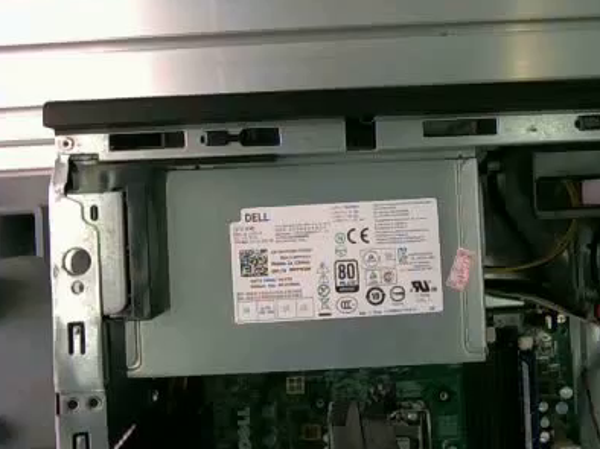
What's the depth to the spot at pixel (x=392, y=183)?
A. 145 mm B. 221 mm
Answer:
B
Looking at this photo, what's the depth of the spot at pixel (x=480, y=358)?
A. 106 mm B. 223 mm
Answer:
B
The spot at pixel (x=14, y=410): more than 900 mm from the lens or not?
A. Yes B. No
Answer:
B
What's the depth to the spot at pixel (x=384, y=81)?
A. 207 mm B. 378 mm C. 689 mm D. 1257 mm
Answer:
B
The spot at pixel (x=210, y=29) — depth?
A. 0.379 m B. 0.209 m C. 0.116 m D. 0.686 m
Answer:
A
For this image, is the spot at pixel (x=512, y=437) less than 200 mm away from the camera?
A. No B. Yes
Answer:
A
